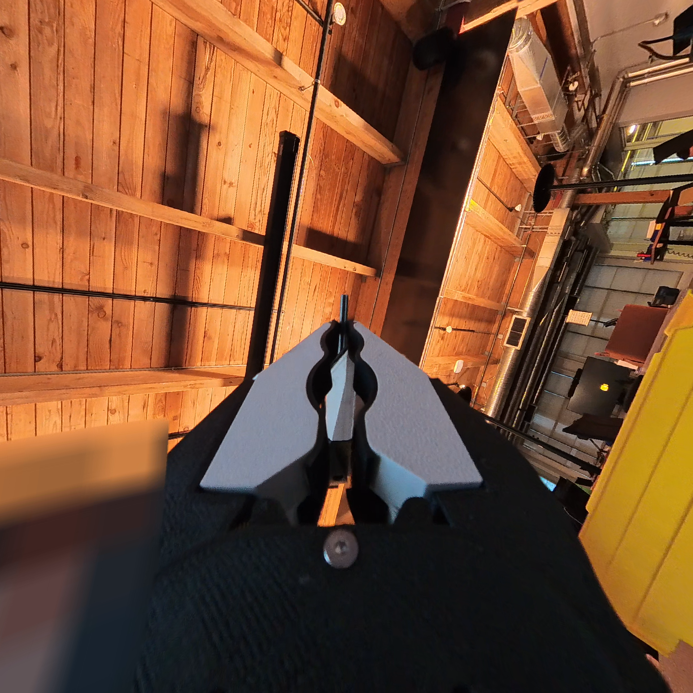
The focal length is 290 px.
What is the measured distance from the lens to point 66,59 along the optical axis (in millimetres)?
1630

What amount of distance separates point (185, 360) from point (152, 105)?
6.020 feet

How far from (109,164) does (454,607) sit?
2676 mm

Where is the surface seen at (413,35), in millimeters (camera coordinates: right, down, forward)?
(698, -3242, 3031)

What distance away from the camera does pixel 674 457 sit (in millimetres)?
244

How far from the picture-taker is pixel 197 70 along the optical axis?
79.56 inches

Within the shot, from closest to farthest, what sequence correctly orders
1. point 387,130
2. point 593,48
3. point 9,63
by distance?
1. point 9,63
2. point 387,130
3. point 593,48

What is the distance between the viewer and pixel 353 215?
3.299 m

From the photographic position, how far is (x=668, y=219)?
163.42 inches

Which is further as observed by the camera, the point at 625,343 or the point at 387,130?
the point at 387,130

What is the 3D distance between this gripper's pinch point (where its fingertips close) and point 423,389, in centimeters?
7.2

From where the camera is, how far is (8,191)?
5.369ft

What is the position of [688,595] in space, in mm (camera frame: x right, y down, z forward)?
(273, 199, 232)

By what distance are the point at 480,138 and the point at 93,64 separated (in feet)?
9.353

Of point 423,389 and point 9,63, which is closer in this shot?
point 423,389

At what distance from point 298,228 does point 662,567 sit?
306.4 centimetres

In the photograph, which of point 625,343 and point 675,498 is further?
point 625,343

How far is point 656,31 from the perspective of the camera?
4.295 metres

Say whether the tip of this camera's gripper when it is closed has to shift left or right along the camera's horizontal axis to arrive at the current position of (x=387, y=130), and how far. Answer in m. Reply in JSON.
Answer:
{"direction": "right", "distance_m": 0.455}

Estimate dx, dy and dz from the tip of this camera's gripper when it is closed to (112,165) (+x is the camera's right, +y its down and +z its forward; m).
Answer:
(-1.510, -1.160, 1.728)

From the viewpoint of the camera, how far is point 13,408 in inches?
74.64

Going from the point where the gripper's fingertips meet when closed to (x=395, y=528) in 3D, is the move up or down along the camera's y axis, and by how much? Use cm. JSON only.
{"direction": "down", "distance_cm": 4.6}

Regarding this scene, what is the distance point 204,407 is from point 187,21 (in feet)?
9.326

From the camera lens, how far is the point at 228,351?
280.2cm

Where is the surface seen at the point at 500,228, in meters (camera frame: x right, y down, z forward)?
(2.614, -2.008, 4.938)

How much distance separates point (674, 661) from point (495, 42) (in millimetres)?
3852

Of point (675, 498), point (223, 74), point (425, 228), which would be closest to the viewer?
point (675, 498)
